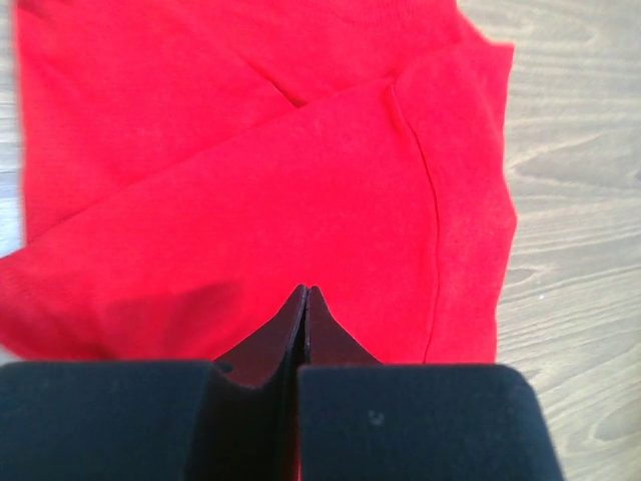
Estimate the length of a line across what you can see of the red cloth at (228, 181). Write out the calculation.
Actual span ≈ 24.6 cm
Opposite edges: (25, 181), (503, 181)
Span in the image = 503 - 25 = 478 px
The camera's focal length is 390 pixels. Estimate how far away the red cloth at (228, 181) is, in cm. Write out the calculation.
Depth = focal length · actual span / span in the image = 390 · 24.6 / 478 = 20.1 cm
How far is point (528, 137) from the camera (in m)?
0.268
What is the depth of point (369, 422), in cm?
3.0
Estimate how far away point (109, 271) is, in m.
0.166
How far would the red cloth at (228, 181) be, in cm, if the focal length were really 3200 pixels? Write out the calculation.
Depth = focal length · actual span / span in the image = 3200 · 24.6 / 478 = 164.7 cm
